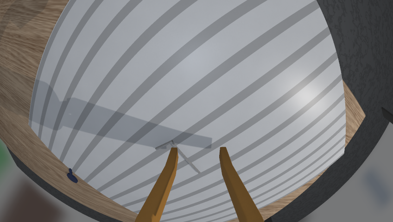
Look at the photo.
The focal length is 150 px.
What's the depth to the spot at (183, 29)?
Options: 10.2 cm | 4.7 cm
10.2 cm
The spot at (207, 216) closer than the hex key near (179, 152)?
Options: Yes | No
No
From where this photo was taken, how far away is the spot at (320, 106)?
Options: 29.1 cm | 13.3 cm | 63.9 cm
13.3 cm
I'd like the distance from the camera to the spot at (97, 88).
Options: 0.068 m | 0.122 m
0.122 m
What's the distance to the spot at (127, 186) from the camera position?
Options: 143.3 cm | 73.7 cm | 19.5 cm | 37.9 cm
19.5 cm
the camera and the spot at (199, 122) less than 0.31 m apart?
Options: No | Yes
Yes
